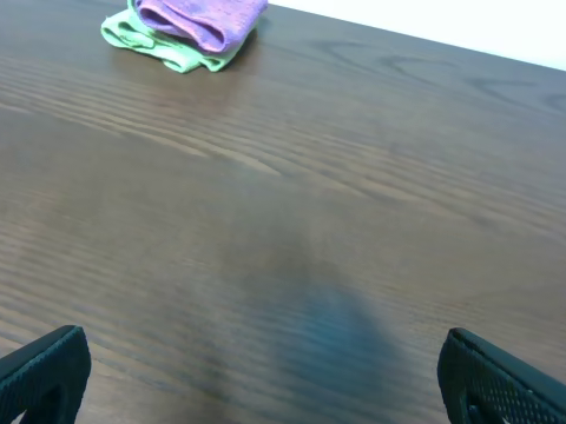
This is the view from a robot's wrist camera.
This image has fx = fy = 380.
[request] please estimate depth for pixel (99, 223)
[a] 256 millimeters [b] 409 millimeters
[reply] a
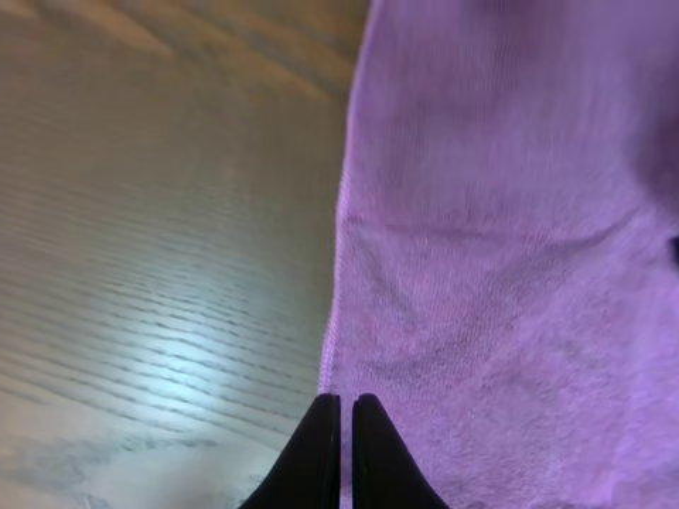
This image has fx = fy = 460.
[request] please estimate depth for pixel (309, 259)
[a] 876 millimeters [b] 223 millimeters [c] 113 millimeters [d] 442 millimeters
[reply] b
